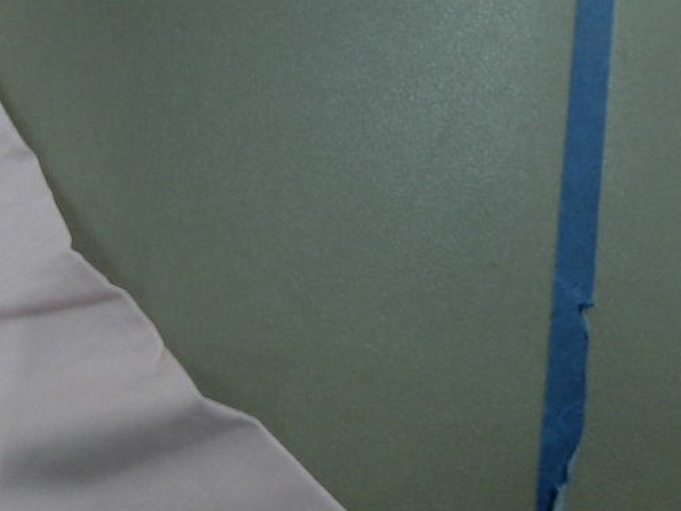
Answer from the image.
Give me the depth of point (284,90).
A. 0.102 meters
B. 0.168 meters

B.

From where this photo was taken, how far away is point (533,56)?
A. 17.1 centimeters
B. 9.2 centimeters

A.

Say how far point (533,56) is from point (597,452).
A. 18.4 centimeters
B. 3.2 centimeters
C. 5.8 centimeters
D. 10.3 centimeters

D.

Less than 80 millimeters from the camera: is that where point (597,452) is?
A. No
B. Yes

A.

